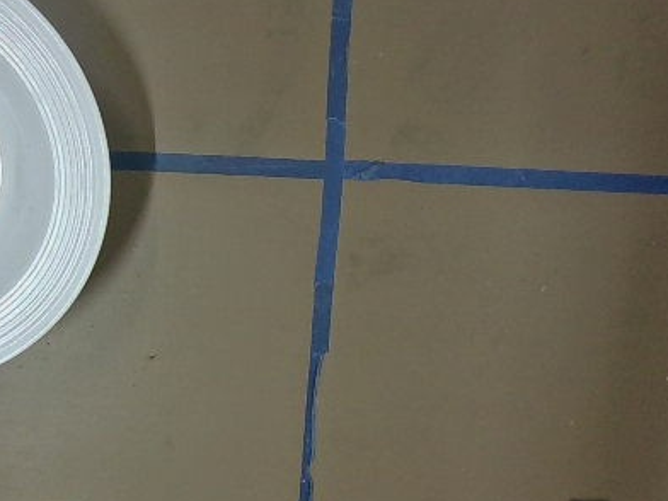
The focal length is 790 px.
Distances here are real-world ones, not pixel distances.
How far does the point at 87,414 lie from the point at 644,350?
31.1 cm

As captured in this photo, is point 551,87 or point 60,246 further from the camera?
point 551,87

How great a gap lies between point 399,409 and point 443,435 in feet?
0.098

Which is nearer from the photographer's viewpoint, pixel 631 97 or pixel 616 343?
pixel 631 97

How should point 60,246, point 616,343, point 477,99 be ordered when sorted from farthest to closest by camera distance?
point 616,343, point 477,99, point 60,246

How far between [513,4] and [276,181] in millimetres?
148

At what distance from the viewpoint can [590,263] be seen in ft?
1.439

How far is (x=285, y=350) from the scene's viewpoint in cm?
43.7

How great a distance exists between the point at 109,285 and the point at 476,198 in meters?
0.201

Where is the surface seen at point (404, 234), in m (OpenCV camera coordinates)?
(0.037, -0.009, 0.427)

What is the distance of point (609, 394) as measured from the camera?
0.458 m

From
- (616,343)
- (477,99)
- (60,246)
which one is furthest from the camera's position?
(616,343)

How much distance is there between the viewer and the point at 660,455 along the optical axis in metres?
0.469

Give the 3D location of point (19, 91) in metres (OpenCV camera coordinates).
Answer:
(-0.152, -0.077, 0.372)

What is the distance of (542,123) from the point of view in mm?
419

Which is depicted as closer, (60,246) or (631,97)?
(60,246)

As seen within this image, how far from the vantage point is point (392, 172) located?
419 mm

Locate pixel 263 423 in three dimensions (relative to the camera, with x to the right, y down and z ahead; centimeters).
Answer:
(-4.0, 9.7, 44.7)

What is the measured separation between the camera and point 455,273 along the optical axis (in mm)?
435

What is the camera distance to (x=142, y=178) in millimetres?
409

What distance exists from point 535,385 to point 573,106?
0.153m

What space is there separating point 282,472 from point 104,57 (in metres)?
0.249

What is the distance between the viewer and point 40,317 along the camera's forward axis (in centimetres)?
39.3
